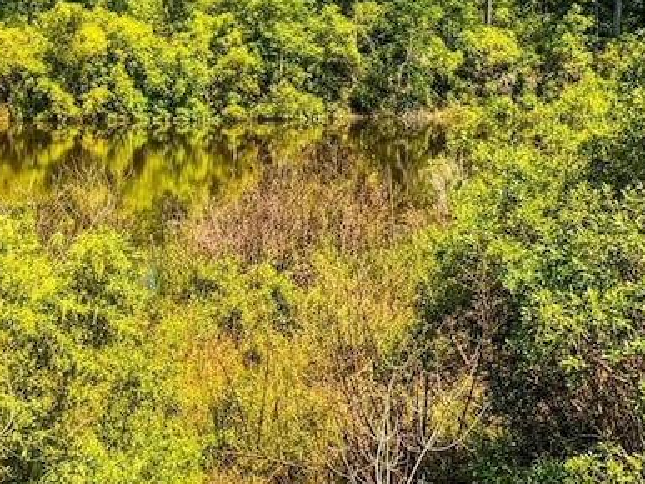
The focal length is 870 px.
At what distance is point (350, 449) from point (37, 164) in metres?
14.6

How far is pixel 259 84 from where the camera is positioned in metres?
31.6

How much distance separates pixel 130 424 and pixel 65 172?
13057mm

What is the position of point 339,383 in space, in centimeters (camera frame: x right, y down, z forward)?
(15, 130, 828)

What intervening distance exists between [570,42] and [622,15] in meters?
5.85

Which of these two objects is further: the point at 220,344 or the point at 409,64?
the point at 409,64

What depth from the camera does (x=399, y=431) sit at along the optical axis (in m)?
6.73

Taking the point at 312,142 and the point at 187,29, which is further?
the point at 187,29

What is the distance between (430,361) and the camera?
7.20m

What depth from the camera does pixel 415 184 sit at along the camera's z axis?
17314 millimetres

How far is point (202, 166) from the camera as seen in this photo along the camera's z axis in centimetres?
2072

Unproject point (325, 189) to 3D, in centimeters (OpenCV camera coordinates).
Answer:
(5, -84, 1406)

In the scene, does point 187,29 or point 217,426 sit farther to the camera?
point 187,29

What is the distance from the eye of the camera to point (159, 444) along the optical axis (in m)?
4.94

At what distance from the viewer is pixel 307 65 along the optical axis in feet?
106

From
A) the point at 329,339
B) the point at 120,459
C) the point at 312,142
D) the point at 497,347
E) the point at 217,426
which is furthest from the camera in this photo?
the point at 312,142

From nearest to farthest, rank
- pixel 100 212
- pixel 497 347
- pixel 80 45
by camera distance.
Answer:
pixel 497 347
pixel 100 212
pixel 80 45

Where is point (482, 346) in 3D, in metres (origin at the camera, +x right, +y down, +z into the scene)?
(1.16, 0.75, 6.60)

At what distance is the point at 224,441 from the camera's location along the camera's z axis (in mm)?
7541

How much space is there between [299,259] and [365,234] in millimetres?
1352

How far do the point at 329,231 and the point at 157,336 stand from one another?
555 cm

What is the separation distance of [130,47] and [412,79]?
10452mm

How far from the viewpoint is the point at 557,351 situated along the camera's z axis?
17.3 feet
